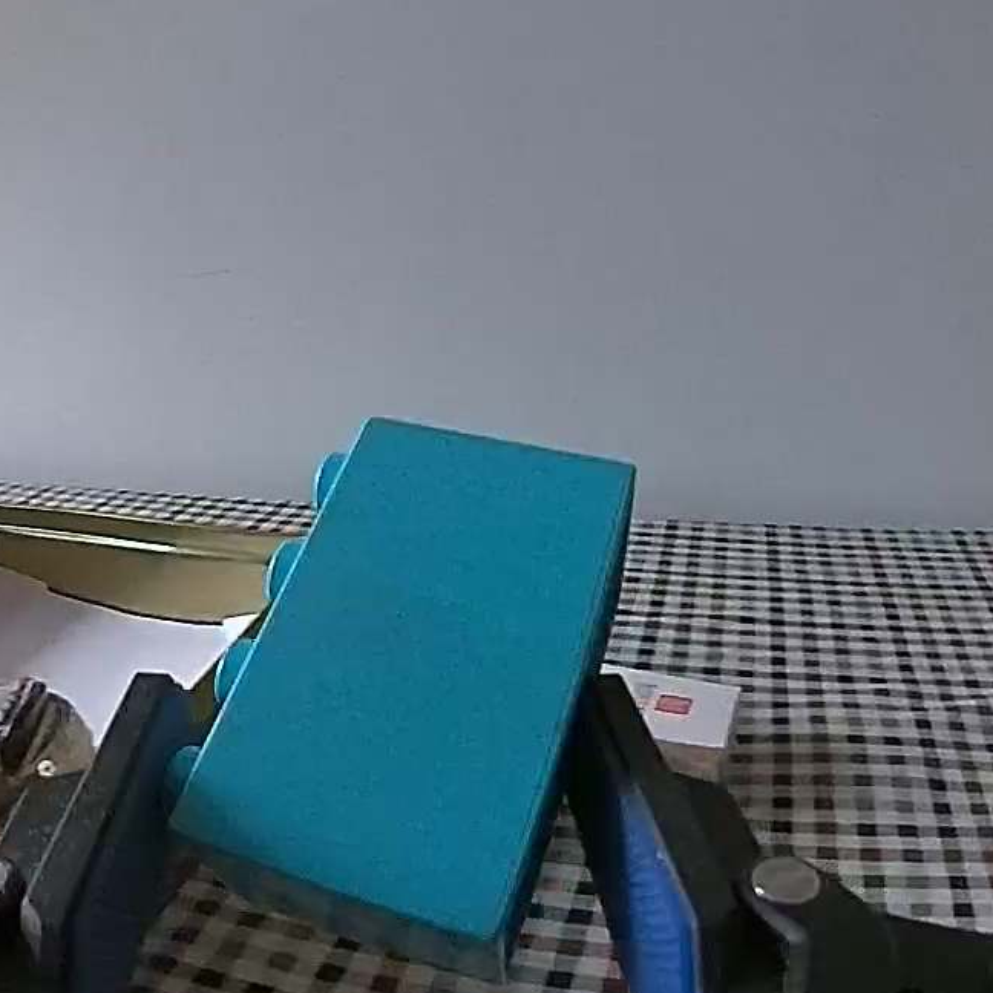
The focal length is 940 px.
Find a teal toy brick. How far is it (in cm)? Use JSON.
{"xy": [373, 785], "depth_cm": 9.4}
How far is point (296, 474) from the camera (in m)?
0.57
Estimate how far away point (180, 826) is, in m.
0.09
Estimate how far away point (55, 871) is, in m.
0.08
